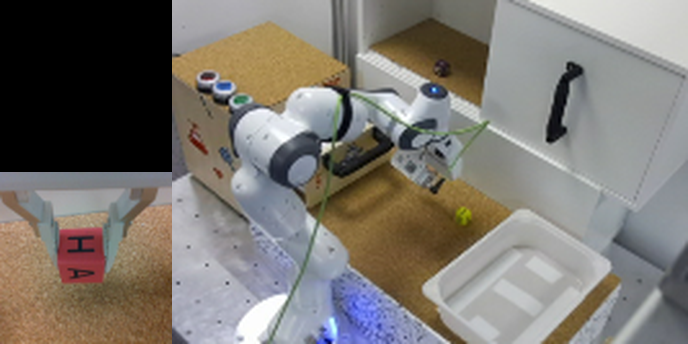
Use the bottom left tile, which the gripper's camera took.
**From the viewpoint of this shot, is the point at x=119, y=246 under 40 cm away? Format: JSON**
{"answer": true}

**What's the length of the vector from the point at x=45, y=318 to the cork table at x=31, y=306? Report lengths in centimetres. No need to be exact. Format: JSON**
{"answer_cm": 2}

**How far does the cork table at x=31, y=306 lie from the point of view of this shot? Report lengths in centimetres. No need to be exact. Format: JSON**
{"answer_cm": 24}

